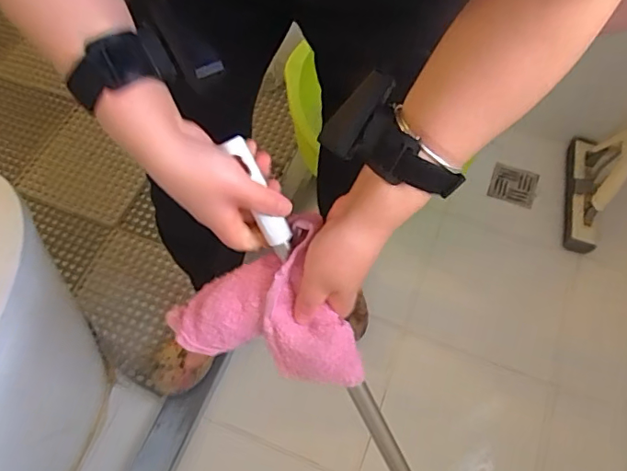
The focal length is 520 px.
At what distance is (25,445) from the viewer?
77.3cm

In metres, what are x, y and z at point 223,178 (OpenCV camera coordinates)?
(-0.069, -0.043, 0.399)

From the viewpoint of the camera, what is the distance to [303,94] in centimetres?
106.2

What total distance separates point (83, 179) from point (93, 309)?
364 mm

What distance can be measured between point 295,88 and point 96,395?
722 mm

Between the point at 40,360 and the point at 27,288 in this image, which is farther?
the point at 40,360

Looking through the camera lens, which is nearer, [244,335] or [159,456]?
[244,335]

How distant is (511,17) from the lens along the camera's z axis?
314 mm

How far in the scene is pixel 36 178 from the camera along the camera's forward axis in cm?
127.9

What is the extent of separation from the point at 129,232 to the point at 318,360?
0.90 metres

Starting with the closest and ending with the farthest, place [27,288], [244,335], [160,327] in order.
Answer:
[244,335] < [27,288] < [160,327]

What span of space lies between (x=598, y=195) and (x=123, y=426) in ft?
3.60

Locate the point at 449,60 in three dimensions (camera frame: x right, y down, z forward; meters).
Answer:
(0.090, -0.117, 0.346)

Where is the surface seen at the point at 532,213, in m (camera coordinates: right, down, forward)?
(0.533, -0.053, 1.264)

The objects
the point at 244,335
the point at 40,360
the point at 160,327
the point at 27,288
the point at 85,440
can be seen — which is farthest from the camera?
the point at 160,327

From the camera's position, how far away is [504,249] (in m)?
1.25

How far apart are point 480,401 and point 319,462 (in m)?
0.36

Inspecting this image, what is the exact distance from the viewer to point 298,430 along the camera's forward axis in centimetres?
102.1

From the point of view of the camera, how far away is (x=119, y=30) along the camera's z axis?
1.172 feet

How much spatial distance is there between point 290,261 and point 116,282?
843 mm

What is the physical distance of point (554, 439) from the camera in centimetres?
99.9

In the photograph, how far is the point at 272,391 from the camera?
105.2 cm

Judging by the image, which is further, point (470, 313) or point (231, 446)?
point (470, 313)
